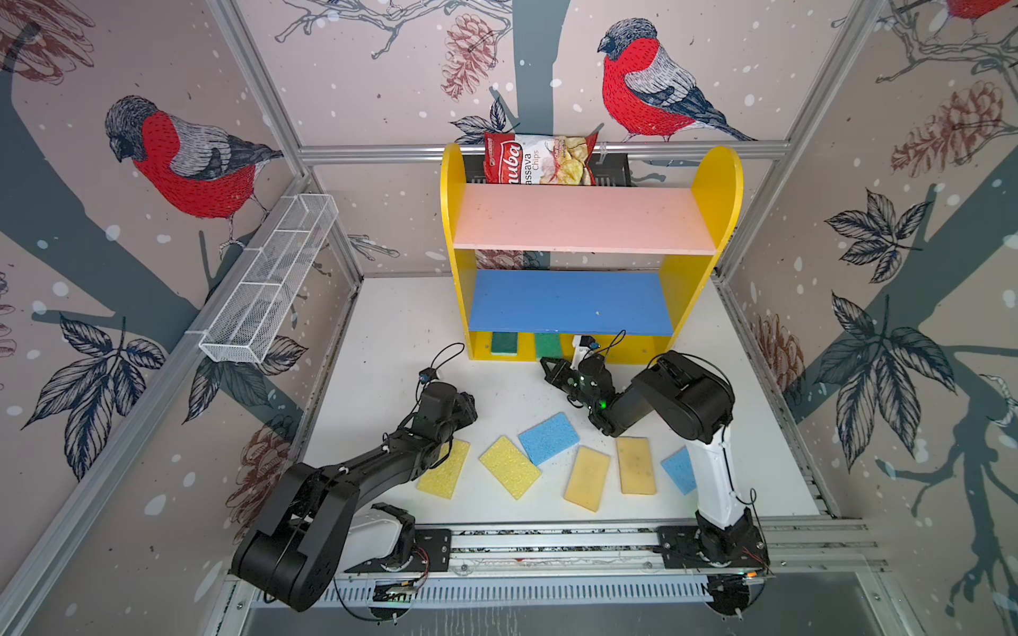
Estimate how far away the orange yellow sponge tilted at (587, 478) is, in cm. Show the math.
Edge pixels: (580, 505), (594, 450)
Real size ~ 11.6 cm
Size in the image = sqrt((594 - 580)**2 + (505 - 450)**2) = 57 px
Focal length ~ 390 px
Depth = focal length * real size / size in the image = 390 * 11.6 / 57 = 79.4 cm
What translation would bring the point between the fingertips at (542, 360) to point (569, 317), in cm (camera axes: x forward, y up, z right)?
-5.6, 11.4, 6.3
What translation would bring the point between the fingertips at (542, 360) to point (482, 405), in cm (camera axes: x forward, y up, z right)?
-5.8, -10.1, -15.0
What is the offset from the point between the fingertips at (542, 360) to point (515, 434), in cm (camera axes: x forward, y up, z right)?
-10.0, -15.8, -7.0
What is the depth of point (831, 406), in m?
0.85
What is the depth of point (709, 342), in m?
1.06
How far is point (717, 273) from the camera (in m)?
1.26
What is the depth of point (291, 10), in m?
0.74
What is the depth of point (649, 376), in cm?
60.8
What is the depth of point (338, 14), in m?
0.76
